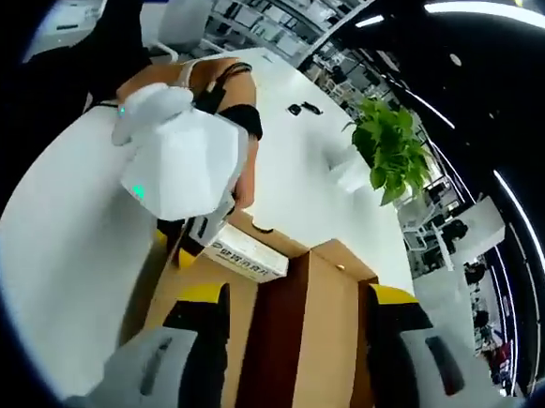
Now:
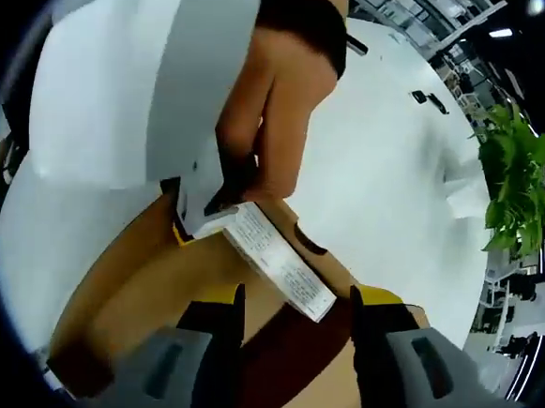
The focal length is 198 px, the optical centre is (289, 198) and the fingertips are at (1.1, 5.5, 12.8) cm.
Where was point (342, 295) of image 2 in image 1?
[292, 256]
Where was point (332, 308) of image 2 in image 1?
[289, 266]
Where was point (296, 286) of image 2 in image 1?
[265, 258]
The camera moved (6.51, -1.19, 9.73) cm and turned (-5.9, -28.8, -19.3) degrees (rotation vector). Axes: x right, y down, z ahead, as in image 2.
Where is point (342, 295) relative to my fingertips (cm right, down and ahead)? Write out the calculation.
In image 1: (292, 256)
Lens distortion: too large to triangulate
Depth by eye ≈ 15.0 cm
Right of the camera ≈ 4.5 cm
Down from the camera ≈ 8.4 cm
From the fingertips = (right, down, depth) − fingertips = (4.5, 8.4, 15.0) − (1.1, 5.5, 12.8) = (3.4, 2.9, 2.2) cm
Between the fingers? no
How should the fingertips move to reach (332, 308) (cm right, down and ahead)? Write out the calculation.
In image 1: (289, 266)
Lens distortion: too large to triangulate
Depth by eye ≈ 15.5 cm
Right of the camera ≈ 3.8 cm
Down from the camera ≈ 9.9 cm
From the fingertips = (right, down, depth) − fingertips = (3.8, 9.9, 15.5) − (1.1, 5.5, 12.8) = (2.7, 4.4, 2.7) cm
Between the fingers? no
